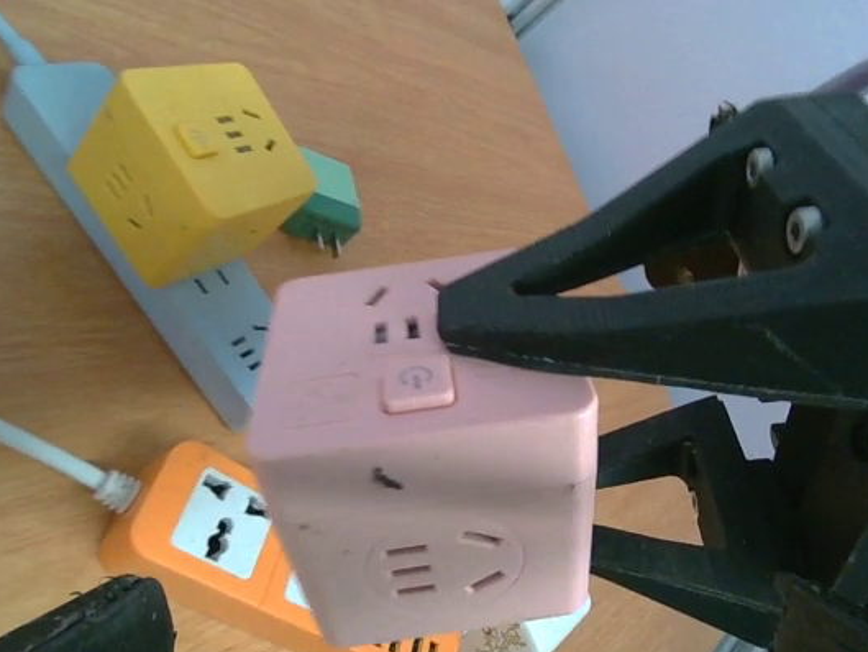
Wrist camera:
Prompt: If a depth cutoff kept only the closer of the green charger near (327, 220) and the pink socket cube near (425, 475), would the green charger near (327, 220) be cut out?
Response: yes

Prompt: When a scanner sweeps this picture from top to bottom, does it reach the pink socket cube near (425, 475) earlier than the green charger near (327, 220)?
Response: no

